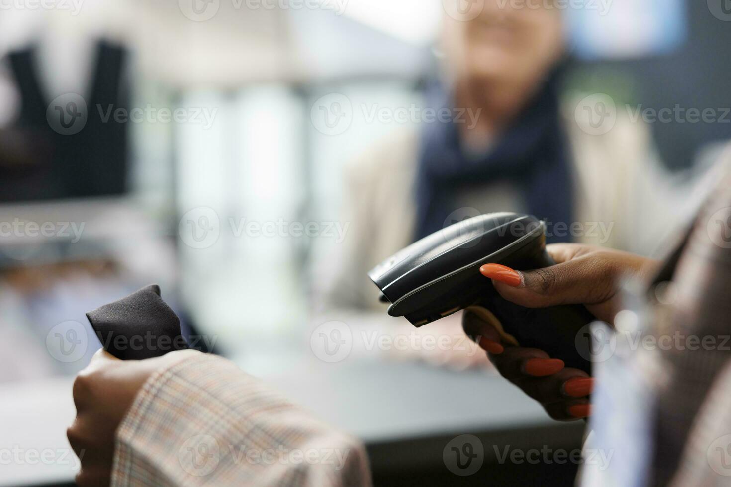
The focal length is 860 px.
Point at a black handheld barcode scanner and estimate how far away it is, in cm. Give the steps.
Pixel: (463, 283)
Opposite edges: (395, 254), (590, 322)
Span in pixels = sqrt((590 - 395)^2 + (322 - 254)^2) = 207 px
Real span: about 12.8 cm
Depth = focal length * real span / span in pixels = 860 * 12.8 / 207 = 53.2 cm
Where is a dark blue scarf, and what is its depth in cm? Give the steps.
Pixel: (504, 160)
Opposite edges: (416, 183), (567, 146)
Span in pixels = sqrt((567 - 416)^2 + (183 - 146)^2) = 155 px
Real span: about 24.8 cm
Depth = focal length * real span / span in pixels = 860 * 24.8 / 155 = 137.6 cm
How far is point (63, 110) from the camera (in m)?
1.751
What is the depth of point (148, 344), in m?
0.515
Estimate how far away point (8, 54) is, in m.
1.769
